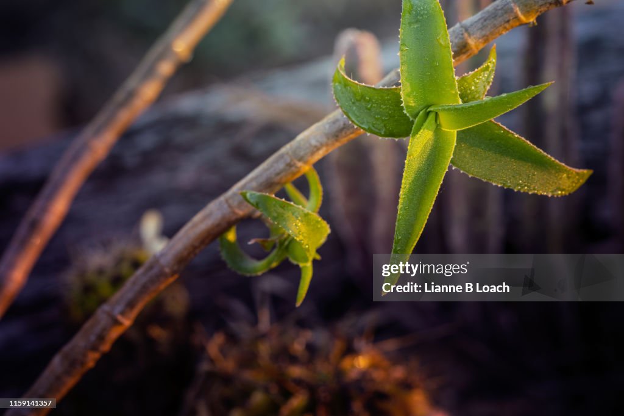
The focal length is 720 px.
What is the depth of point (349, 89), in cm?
32.0
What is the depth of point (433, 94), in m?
0.304
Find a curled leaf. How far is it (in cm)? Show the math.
Position in the image: (514, 162)
Endpoints: (457, 142), (579, 185)
Size in pixels = √((579 - 457)² + (185 - 142)²) = 129 px
Actual size ≈ 5.8 cm
Depth = focal length · actual size / size in pixels = 720 · 5.8 / 129 = 32.4 cm
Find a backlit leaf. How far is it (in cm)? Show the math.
Position in the image: (420, 183)
Endpoints: (392, 283), (434, 113)
Size in pixels = √((434 - 392)² + (283 - 113)²) = 175 px
Actual size ≈ 7.4 cm
Depth = focal length · actual size / size in pixels = 720 · 7.4 / 175 = 30.4 cm
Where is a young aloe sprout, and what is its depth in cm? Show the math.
Position in the image: (283, 232)
Endpoints: (242, 274), (321, 187)
Size in pixels = √((321 - 242)² + (274 - 187)²) = 118 px
Actual size ≈ 5.9 cm
Depth = focal length · actual size / size in pixels = 720 · 5.9 / 118 = 36.0 cm
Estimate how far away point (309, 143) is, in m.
0.354
